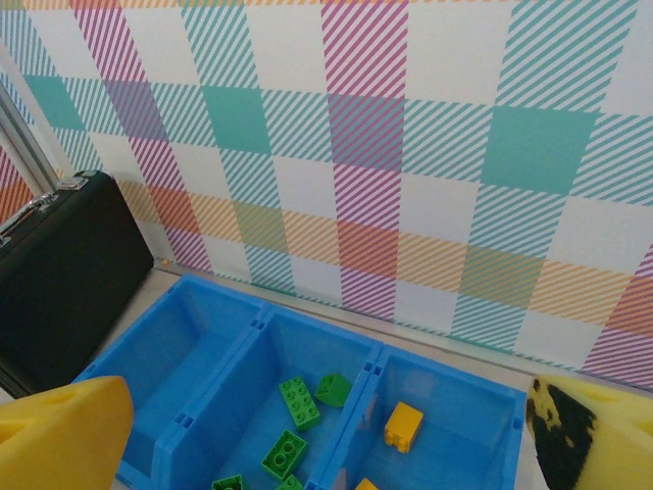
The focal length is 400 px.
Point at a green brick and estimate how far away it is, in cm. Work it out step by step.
Location: (304, 412)
Opposite edges: (290, 380), (311, 427)
Apparent size = sqrt((311 - 290)^2 + (427 - 380)^2) = 51 px
Actual size ≈ 6.5 cm
Depth = focal length * actual size / apparent size = 400 * 6.5 / 51 = 51.0 cm
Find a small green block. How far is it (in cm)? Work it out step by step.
Location: (284, 456)
Opposite edges: (273, 447), (298, 465)
Apparent size = sqrt((298 - 273)^2 + (465 - 447)^2) = 31 px
Actual size ≈ 3.6 cm
Depth = focal length * actual size / apparent size = 400 * 3.6 / 31 = 46.5 cm
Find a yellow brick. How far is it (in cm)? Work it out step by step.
Location: (402, 428)
Opposite edges: (394, 445), (412, 407)
Apparent size = sqrt((412 - 394)^2 + (445 - 407)^2) = 42 px
Actual size ≈ 4.8 cm
Depth = focal length * actual size / apparent size = 400 * 4.8 / 42 = 45.7 cm
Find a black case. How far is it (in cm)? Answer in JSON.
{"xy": [76, 257], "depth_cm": 56.1}
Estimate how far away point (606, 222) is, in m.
0.41
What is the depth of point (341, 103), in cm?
44.7
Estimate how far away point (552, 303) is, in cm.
50.0
